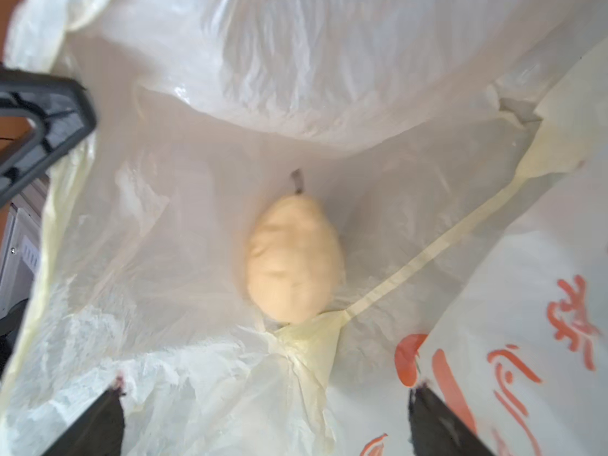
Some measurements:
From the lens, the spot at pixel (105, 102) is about 0.107 metres away.
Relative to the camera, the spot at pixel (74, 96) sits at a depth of 0.096 metres.
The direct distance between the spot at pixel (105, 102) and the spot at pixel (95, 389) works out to 0.129 metres.
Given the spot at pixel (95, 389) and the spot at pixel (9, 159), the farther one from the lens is the spot at pixel (95, 389).
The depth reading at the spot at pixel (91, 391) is 0.167 metres.
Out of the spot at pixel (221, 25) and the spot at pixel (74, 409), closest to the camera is the spot at pixel (221, 25).
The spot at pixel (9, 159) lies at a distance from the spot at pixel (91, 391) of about 0.114 metres.
